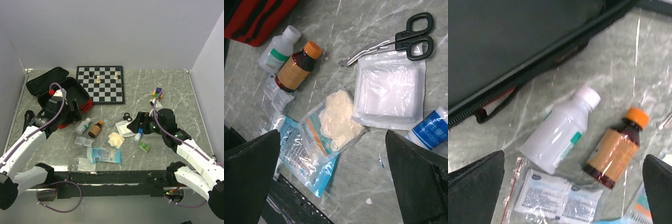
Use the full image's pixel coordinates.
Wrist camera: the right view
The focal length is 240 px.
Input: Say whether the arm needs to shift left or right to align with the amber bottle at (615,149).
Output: right
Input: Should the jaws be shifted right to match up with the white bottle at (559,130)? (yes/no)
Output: no
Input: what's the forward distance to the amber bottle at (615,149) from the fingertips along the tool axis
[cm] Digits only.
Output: 7.6
